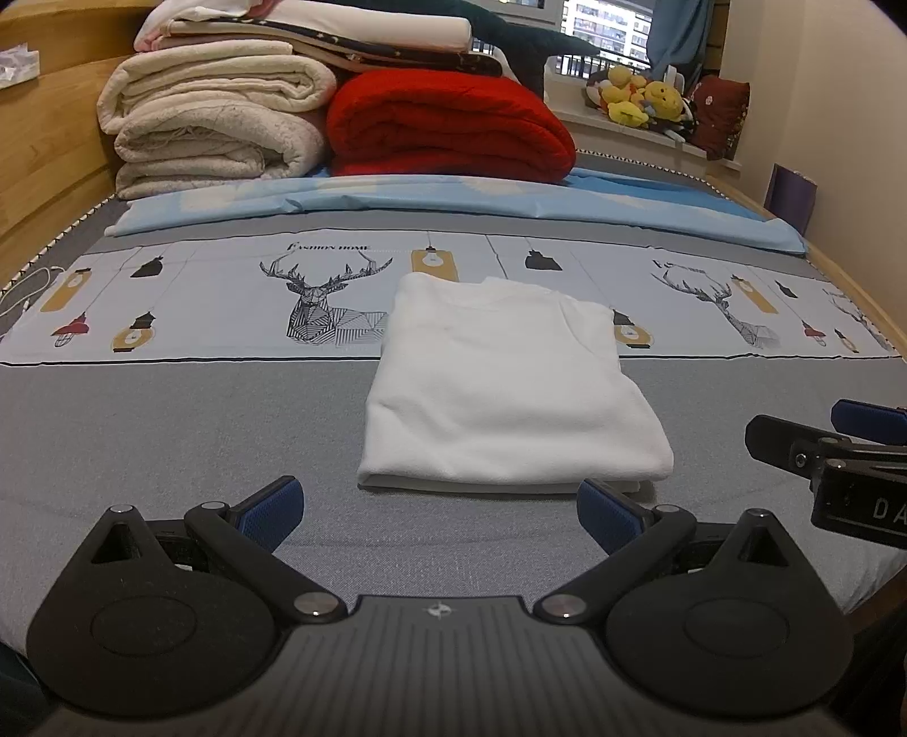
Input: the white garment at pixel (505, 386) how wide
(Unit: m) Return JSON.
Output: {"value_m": 0.227}
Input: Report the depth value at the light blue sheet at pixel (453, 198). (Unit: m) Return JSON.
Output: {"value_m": 0.763}
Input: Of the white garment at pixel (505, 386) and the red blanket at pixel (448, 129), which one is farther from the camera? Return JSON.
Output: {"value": "red blanket"}
